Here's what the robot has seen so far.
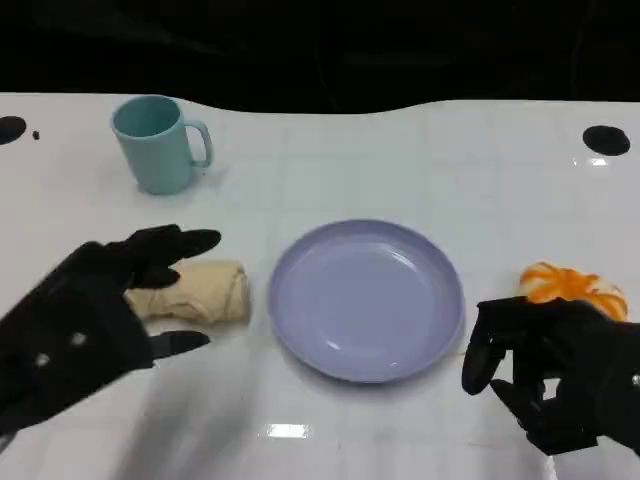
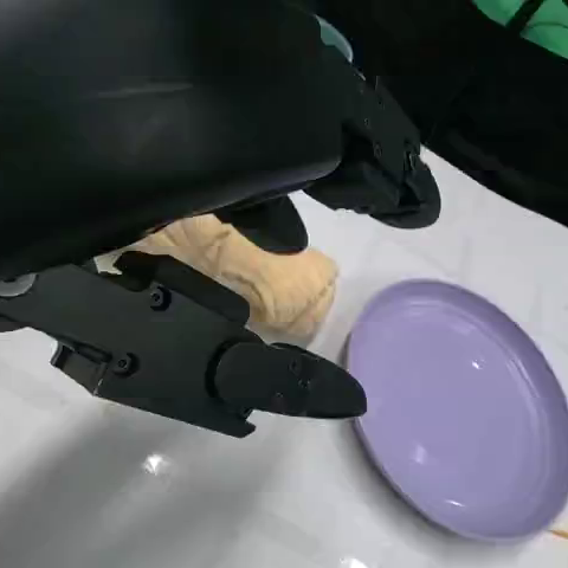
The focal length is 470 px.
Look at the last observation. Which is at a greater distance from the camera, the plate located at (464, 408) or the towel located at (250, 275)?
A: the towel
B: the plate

B

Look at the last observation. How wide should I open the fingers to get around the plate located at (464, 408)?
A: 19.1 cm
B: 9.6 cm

A

